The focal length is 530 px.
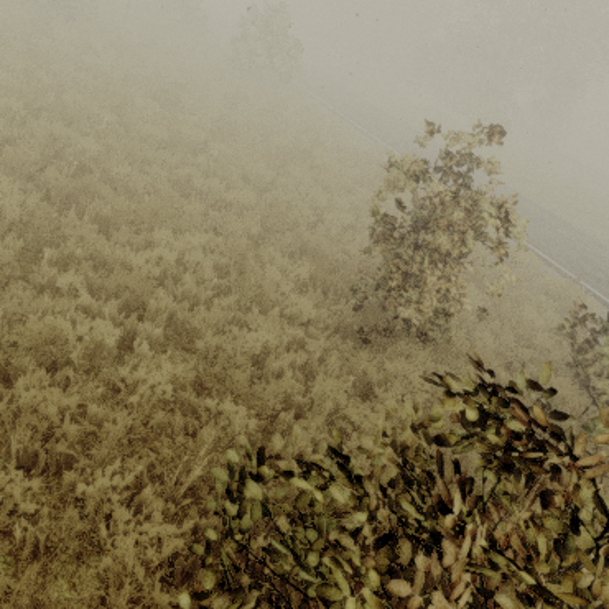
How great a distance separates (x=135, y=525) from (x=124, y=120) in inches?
382

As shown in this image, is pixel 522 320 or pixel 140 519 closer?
pixel 140 519

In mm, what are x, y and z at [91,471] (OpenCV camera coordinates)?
(-1699, 1308, 4228)

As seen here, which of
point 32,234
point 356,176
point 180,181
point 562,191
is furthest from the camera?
point 562,191

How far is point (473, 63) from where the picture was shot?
31.9 metres

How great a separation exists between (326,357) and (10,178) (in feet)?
16.5

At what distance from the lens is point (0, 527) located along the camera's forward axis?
3696 mm

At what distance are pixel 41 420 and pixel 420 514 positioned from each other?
10.3ft

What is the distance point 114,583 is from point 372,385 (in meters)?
3.70

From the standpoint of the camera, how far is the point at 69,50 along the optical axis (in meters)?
13.2

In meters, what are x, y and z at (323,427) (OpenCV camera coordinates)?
(0.19, 1.24, 5.59)

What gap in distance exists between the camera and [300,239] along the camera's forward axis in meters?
9.12

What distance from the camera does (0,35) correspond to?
12669 mm

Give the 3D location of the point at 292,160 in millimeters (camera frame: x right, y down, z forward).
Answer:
(-321, -3628, 12870)

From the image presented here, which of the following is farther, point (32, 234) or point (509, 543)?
point (32, 234)

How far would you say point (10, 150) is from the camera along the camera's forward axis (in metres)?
7.81

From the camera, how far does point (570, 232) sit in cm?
1922

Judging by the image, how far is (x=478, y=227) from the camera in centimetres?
609

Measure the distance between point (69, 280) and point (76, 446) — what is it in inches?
86.6

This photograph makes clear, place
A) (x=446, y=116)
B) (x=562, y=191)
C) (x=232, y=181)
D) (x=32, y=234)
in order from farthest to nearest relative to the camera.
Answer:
(x=446, y=116) → (x=562, y=191) → (x=232, y=181) → (x=32, y=234)

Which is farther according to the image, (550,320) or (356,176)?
(356,176)

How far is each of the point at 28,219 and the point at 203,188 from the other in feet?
11.7
